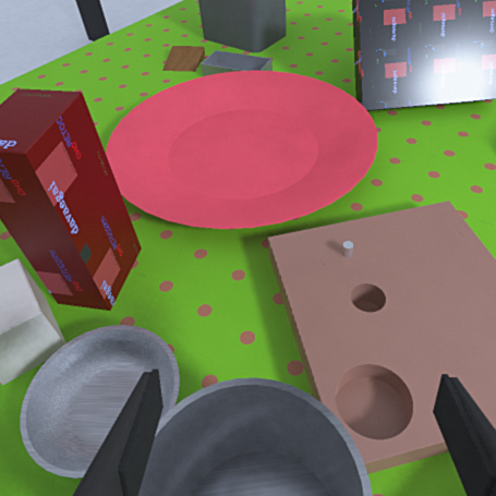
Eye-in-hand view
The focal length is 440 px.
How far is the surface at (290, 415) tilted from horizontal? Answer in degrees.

90°

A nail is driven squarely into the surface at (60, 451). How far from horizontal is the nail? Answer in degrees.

44°

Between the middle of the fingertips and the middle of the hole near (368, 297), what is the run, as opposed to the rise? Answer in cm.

11.9 cm

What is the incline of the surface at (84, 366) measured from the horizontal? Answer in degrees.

40°

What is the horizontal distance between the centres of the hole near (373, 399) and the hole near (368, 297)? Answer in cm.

6.9 cm

